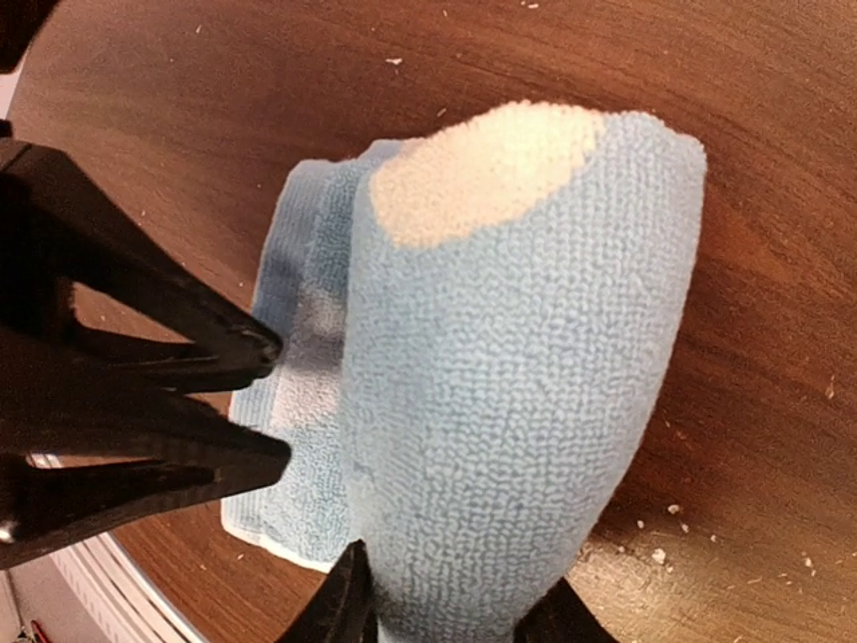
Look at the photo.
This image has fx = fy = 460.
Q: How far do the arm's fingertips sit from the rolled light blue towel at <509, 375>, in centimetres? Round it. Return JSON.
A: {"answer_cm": 6}
